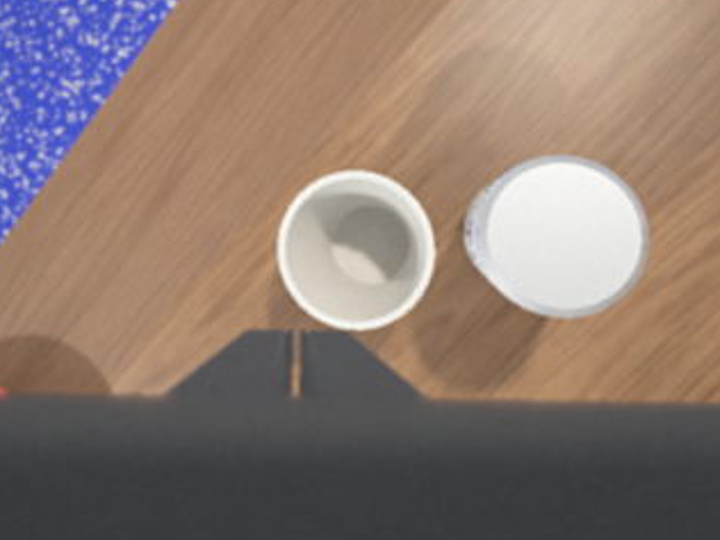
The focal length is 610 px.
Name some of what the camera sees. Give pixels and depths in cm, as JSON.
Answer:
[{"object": "can", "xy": [559, 235], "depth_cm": 25.6}, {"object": "cup", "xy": [356, 249], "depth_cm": 38.5}]

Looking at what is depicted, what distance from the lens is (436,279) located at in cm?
38.5

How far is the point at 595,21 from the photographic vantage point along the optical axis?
0.361 m

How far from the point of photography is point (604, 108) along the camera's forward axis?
0.365 meters

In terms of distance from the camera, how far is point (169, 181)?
0.400 metres
